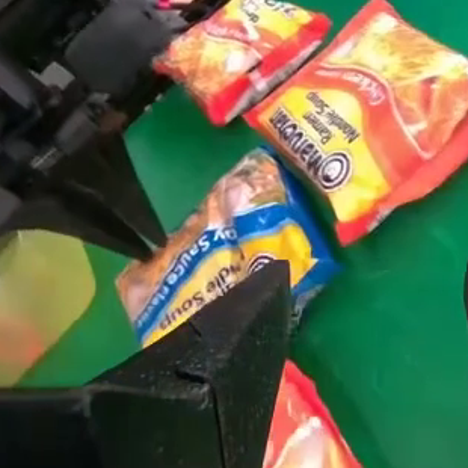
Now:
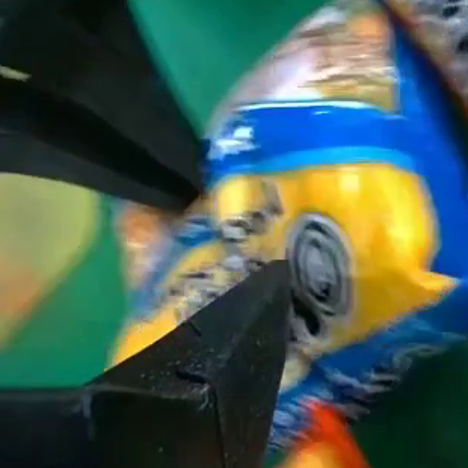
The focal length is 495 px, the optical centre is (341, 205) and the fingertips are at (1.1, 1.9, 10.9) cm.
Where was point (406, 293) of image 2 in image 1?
[303, 268]
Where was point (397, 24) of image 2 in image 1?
[280, 162]
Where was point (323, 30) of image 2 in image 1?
[247, 172]
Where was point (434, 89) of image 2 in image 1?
[296, 188]
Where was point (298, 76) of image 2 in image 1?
[243, 198]
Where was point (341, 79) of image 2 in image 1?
[261, 194]
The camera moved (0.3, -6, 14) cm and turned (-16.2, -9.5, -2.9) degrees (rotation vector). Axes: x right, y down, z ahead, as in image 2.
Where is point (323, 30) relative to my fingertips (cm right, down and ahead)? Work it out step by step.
Match in image 1: (247, 172)
Lens distortion: too large to triangulate
Depth by eye ≈ 13.4 cm
Right of the camera = (x - centre x) · depth / focal length = (323 - 341) · 13.4 / 495 = -0.5 cm
Down from the camera = (y - centre y) · depth / focal length = (30 - 205) · 13.4 / 495 = -4.7 cm
Offset = (right, down, depth) - fingertips = (-0.5, -4.7, 13.4) - (1.1, 1.9, 10.9) = (-1.6, -6.6, 2.5) cm
Between the fingers? no
